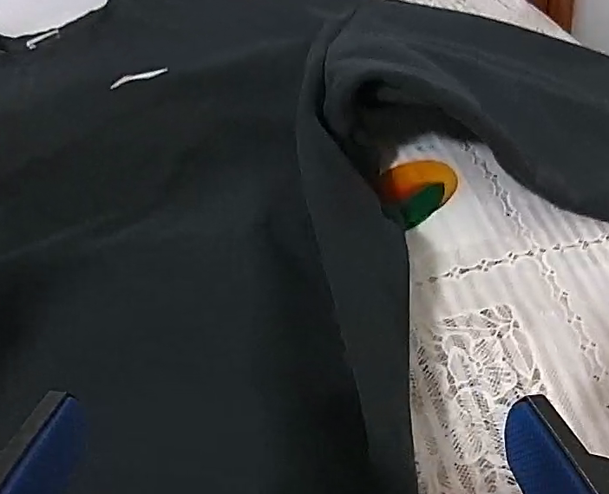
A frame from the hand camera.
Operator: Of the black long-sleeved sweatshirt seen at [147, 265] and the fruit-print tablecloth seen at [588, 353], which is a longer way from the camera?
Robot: the black long-sleeved sweatshirt
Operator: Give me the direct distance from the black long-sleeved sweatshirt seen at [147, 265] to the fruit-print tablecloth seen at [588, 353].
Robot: approximately 18.9 centimeters
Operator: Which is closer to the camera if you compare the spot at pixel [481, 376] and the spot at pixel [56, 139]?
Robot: the spot at pixel [481, 376]
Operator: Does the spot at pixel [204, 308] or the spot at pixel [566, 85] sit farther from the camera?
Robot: the spot at pixel [566, 85]
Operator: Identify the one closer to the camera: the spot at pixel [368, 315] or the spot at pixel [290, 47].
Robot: the spot at pixel [368, 315]
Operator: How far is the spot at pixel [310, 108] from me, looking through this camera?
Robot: approximately 25.8 centimeters
